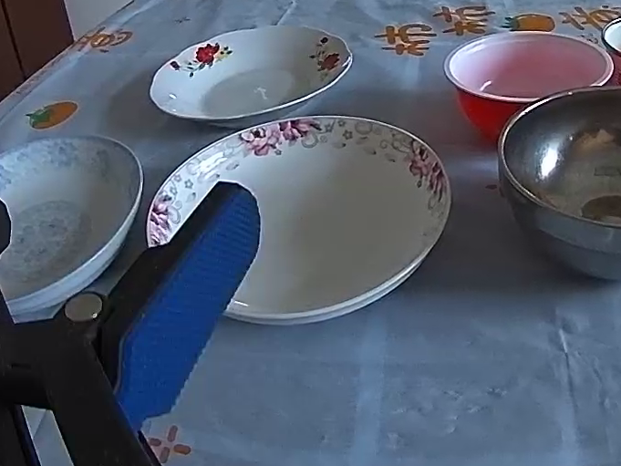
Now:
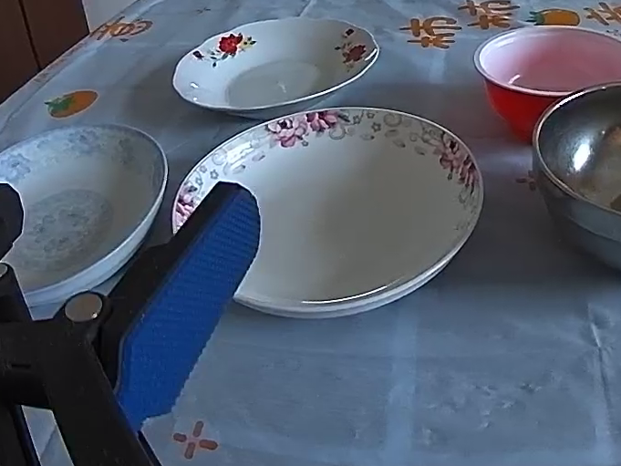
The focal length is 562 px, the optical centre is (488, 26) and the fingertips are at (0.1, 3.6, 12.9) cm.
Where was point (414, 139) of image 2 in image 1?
[385, 146]
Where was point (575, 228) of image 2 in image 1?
[541, 234]
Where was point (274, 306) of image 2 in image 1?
[248, 314]
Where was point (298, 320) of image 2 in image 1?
[269, 327]
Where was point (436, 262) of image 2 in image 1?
[403, 269]
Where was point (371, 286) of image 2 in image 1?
[340, 294]
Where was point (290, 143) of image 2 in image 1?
[263, 152]
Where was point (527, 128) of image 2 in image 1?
[495, 134]
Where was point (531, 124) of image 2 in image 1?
[498, 131]
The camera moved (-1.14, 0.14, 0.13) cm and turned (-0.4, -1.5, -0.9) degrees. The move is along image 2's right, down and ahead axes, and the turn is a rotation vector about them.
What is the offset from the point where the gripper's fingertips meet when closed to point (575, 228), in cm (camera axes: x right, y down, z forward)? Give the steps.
In image 1: (541, 234)
Lens distortion: too large to triangulate
Depth by eye ≈ 24.6 cm
Right of the camera ≈ 4.0 cm
Down from the camera ≈ 9.4 cm
From the fingertips = (right, down, depth) − fingertips = (4.0, 9.4, 24.6) − (0.1, 3.6, 12.9) = (3.9, 5.8, 11.7) cm
Between the fingers? no
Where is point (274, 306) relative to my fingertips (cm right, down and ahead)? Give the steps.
In image 1: (248, 314)
Lens distortion: too large to triangulate
Depth by eye ≈ 21.0 cm
Right of the camera ≈ -9.3 cm
Down from the camera ≈ 12.2 cm
From the fingertips = (right, down, depth) − fingertips = (-9.3, 12.2, 21.0) − (0.1, 3.6, 12.9) = (-9.4, 8.6, 8.1) cm
Between the fingers? no
